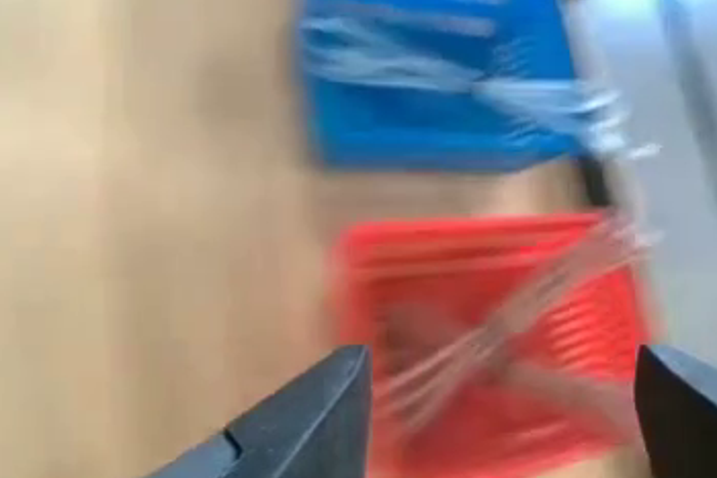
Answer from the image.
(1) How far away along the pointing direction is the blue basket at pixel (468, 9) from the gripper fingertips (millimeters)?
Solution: 311
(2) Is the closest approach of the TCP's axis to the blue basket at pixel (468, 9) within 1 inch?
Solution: Nope.
